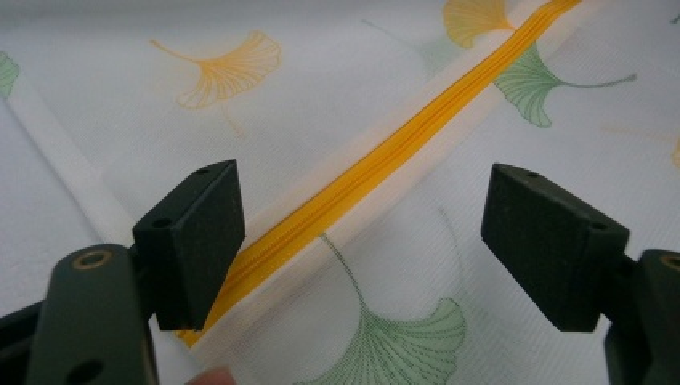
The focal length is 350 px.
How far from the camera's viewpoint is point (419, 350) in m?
0.109

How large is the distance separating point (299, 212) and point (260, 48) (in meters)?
0.082

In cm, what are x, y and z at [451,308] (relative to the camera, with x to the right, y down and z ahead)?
(3.6, 3.8, 11.4)

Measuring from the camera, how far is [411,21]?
6.54 inches

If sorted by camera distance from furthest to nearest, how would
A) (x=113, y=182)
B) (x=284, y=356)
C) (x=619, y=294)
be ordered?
1. (x=113, y=182)
2. (x=284, y=356)
3. (x=619, y=294)

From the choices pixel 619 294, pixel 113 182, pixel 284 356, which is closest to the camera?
pixel 619 294

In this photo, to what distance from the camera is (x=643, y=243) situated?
0.123m

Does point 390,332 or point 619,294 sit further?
point 390,332

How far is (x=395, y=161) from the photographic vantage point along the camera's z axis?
13.5 centimetres

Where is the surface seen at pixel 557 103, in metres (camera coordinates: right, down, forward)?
(0.093, -0.038, 0.147)

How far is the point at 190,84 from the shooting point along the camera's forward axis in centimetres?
14.8

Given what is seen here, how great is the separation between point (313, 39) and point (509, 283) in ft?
0.428

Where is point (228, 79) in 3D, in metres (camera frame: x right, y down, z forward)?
(-0.048, -0.049, 0.150)

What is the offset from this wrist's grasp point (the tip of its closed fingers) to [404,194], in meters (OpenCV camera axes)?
(0.014, -0.001, 0.018)

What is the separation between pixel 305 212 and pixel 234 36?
0.094 m

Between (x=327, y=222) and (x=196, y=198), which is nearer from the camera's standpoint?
(x=196, y=198)

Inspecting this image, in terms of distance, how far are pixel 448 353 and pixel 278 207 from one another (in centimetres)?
7.4

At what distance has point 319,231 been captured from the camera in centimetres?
12.3

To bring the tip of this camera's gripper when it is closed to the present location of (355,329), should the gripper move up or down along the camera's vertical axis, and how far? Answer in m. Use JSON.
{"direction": "down", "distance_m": 0.042}

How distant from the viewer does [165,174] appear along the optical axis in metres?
0.132

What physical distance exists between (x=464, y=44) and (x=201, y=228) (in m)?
0.144

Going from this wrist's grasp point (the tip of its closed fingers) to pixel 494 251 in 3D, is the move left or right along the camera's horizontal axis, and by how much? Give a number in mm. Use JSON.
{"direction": "right", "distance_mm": 32}

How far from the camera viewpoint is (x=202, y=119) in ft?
0.464

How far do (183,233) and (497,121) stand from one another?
0.127 metres

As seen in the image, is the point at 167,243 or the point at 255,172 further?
the point at 255,172

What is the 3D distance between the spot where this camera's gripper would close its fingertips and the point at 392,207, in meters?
0.019

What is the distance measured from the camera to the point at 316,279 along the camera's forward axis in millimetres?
117
